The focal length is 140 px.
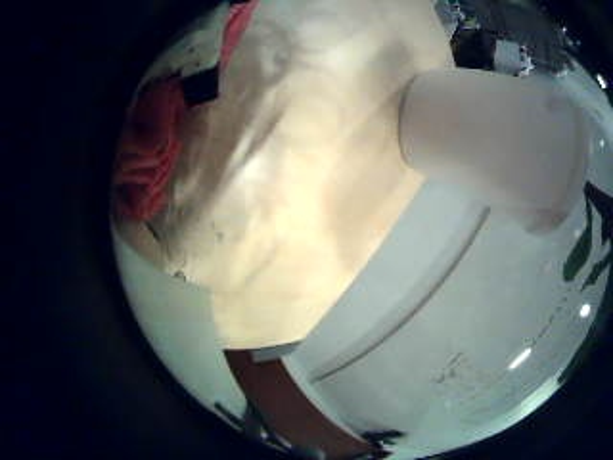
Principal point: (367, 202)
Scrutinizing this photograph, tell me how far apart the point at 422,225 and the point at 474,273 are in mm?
332

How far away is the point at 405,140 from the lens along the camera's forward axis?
169 millimetres

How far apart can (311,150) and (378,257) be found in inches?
28.86

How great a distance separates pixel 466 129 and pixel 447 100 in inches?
1.43

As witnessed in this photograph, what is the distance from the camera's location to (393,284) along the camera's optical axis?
665mm

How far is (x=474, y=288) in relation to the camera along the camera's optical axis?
1.537 feet

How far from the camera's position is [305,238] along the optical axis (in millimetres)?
158

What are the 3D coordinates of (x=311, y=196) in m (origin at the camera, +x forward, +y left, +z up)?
(0.139, 0.057, 0.006)

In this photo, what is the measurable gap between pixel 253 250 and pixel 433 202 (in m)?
0.725

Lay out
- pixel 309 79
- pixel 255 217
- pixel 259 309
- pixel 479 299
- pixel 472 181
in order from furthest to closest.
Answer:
pixel 479 299 > pixel 259 309 > pixel 472 181 > pixel 255 217 > pixel 309 79

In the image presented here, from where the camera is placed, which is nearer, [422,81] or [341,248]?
[422,81]

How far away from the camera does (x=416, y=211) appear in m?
0.719

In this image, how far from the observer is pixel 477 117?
9.5 cm

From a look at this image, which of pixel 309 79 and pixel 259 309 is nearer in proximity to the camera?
pixel 309 79

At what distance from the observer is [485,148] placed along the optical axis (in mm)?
98

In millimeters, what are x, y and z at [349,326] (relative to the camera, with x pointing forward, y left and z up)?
(700, 112, -758)

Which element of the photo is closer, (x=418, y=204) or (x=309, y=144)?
(x=309, y=144)

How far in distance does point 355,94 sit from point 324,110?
35 mm

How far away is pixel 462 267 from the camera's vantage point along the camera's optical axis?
52.6cm

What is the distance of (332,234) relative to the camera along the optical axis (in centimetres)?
18.6

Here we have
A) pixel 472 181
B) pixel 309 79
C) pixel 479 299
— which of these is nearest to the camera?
pixel 309 79

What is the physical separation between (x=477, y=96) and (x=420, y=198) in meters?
0.666

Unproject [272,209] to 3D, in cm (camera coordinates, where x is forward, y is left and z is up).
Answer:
(11.8, 8.8, -0.7)
